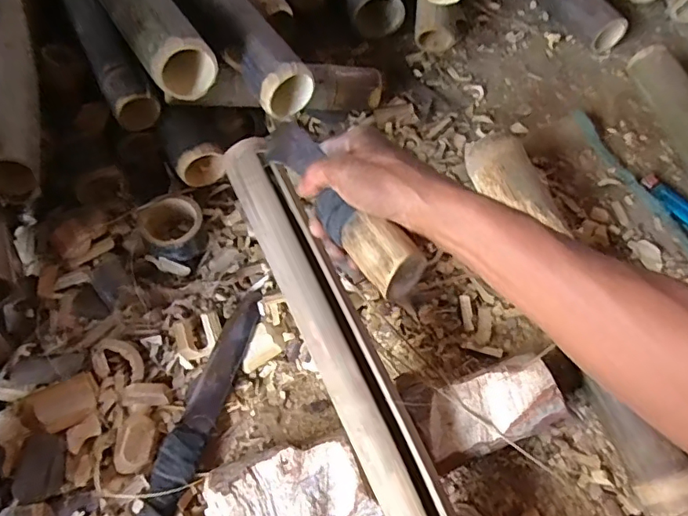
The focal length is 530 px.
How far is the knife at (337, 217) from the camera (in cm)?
44.4
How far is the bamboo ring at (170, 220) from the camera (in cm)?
62.1
